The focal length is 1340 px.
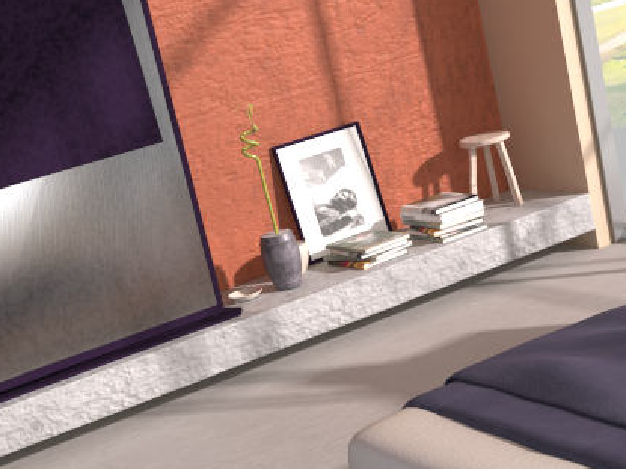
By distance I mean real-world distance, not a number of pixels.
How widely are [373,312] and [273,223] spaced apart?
22.4 inches

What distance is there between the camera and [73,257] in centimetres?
518

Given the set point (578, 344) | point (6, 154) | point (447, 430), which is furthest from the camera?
point (6, 154)

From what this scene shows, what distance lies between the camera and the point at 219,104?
234 inches

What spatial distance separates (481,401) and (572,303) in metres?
2.66

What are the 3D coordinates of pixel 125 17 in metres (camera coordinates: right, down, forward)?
(-0.72, -0.83, 5.28)

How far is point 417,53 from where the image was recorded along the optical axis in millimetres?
6402

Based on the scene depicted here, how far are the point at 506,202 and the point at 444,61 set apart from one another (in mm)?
738

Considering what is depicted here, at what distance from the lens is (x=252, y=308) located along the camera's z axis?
5560 millimetres

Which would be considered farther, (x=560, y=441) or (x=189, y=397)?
(x=189, y=397)

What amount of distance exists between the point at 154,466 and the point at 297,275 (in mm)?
1269

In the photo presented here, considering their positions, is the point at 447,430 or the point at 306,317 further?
the point at 306,317

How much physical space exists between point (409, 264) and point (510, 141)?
1186 mm

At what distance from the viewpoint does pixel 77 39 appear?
5.19m

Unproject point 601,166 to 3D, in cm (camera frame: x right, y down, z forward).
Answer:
(134, -31, 623)

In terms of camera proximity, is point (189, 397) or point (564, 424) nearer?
point (564, 424)

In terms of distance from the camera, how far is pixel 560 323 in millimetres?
5295

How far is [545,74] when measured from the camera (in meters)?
6.26

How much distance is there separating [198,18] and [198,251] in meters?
1.09

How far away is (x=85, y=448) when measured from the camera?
515cm

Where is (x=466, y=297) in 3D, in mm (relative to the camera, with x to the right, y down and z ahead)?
(690, 284, 5974)

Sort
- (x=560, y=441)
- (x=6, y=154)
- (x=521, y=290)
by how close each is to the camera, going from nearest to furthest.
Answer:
(x=560, y=441), (x=6, y=154), (x=521, y=290)

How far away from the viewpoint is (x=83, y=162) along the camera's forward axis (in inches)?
205
